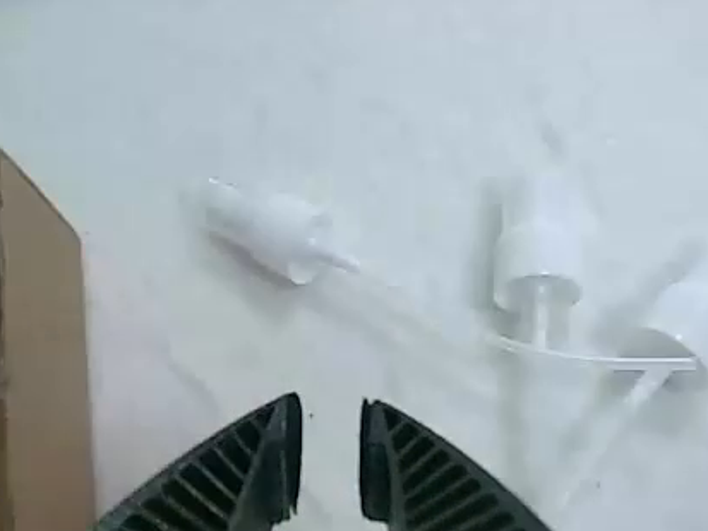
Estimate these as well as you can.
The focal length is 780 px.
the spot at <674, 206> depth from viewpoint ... 22 centimeters
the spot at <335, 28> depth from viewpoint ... 26 centimeters
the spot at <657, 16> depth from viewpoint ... 24 centimeters
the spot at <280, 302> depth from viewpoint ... 23 centimeters
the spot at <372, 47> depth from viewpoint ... 25 centimeters
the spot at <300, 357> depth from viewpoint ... 22 centimeters
